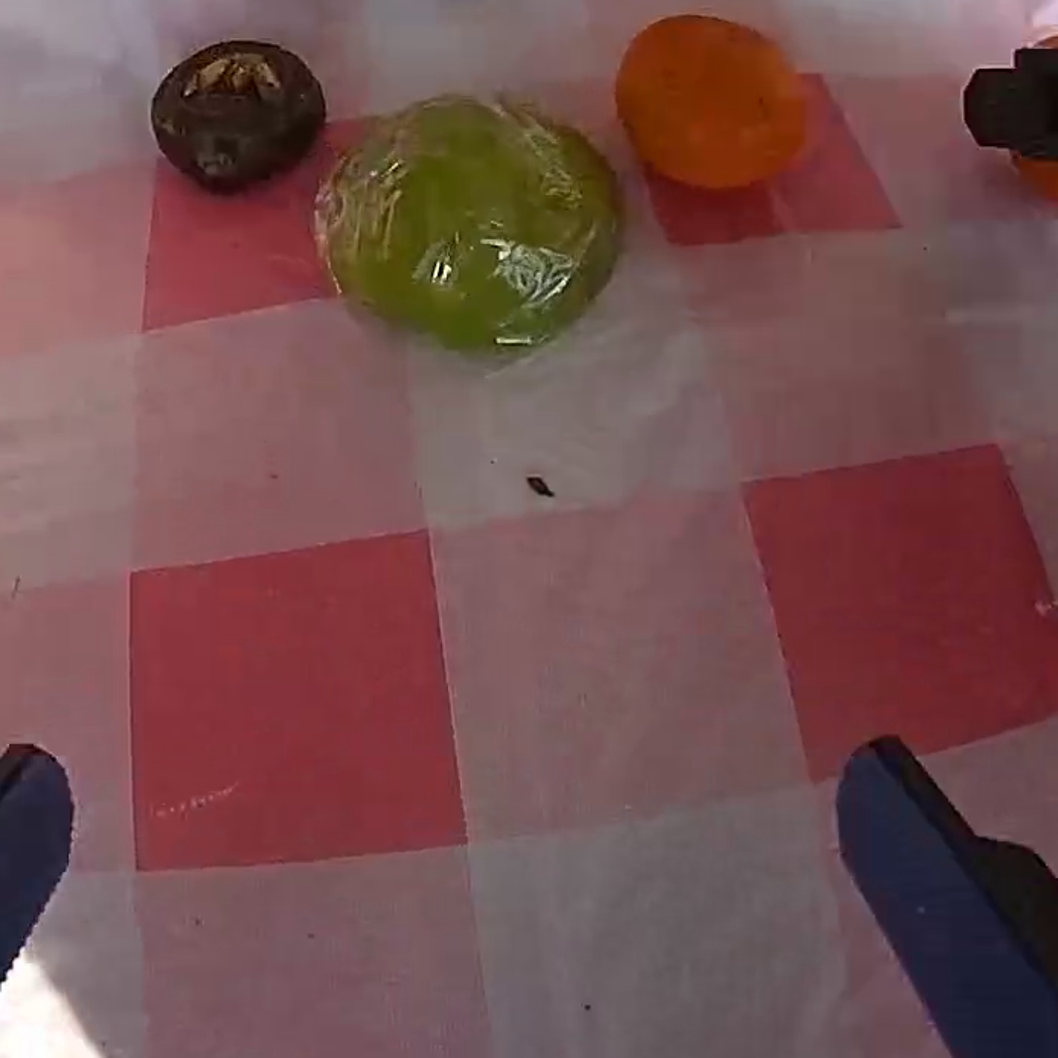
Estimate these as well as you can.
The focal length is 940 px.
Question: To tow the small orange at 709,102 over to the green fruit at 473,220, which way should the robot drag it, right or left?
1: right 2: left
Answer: 2

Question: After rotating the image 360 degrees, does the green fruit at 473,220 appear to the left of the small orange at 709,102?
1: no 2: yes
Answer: 2

